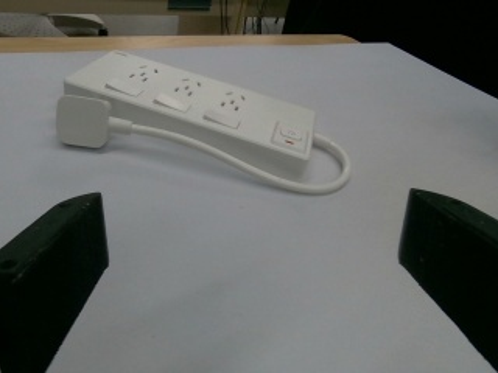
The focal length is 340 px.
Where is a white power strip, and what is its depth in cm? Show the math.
Location: (248, 125)
Opposite edges: (65, 93), (314, 133)
Size in the image = sqrt((314 - 65)**2 + (133 - 93)**2) = 252 px
Actual size ~ 21.5 cm
Depth = focal length * actual size / size in the image = 340 * 21.5 / 252 = 29.0 cm
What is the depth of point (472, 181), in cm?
32.9
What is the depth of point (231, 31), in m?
1.631
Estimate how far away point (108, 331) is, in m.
0.162
